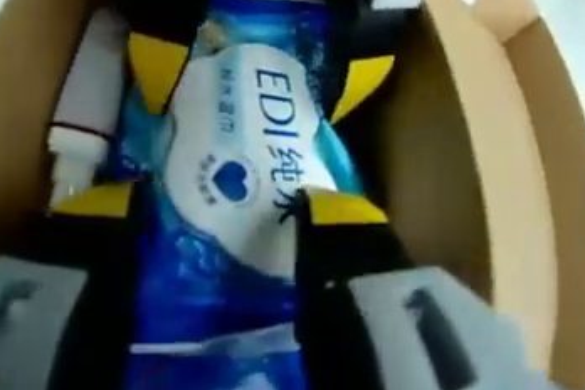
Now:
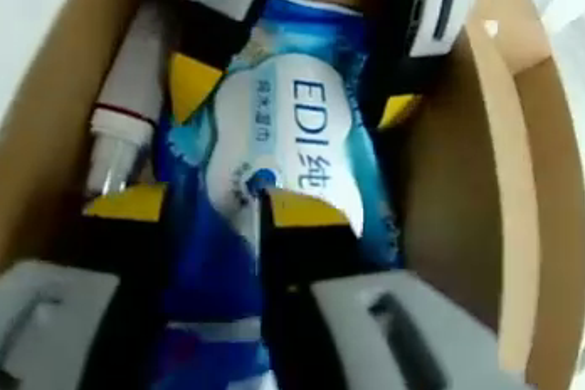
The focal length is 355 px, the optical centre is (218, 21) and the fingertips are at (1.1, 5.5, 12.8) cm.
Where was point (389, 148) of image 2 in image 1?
[359, 138]
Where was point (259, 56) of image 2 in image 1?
[218, 44]
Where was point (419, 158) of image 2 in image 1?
[396, 140]
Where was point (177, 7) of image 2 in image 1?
[130, 15]
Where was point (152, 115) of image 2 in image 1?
[108, 130]
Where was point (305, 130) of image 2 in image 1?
[272, 121]
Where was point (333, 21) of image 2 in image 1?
[289, 10]
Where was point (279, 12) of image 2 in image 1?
[232, 5]
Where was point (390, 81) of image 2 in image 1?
[351, 49]
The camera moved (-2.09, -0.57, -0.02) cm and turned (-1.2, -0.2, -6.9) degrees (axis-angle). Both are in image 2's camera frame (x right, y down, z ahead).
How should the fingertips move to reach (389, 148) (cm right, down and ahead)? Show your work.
In image 1: (359, 138)
Lens distortion: too large to triangulate
Estimated depth ≈ 15.3 cm
Right of the camera ≈ 8.4 cm
Down from the camera ≈ 6.3 cm
From the fingertips = (right, down, depth) − fingertips = (8.4, 6.3, 15.3) − (1.1, 5.5, 12.8) = (7.3, 0.8, 2.5) cm
Is that point where the fingertips would close? no
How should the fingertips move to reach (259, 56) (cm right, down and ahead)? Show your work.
In image 1: (218, 44)
Lens distortion: small
Corrected for the turn = (218, 44) rotated by (1.2, 0.2, 6.9) degrees = (217, 36)
Parallax in x = 217 − 259 = -42 px
Pixels from centre = 217 − 218 = -1 px
Depth = (focal length × move right − pixels from centre × move ahead) ÷ parallax = (355 × (-2.09) − (-1) × (-0.02)) ÷ (-42) = (-741.95 − 0.02) ÷ (-42) = -741.97 ÷ (-42) = 17.7 cm
Right of the camera = (x − centre x) × depth ÷ focal length = (259 − 218) × 17.7 ÷ 355 = 2.0 cm
Down from the camera = (y − centre y) × depth ÷ focal length = (56 − 21) × 17.7 ÷ 355 = 1.7 cm
From the fingertips = (right, down, depth) − fingertips = (2.0, 1.7, 17.7) − (1.1, 5.5, 12.8) = (0.9, -3.8, 4.9) cm
Is that point where the fingertips would close? no
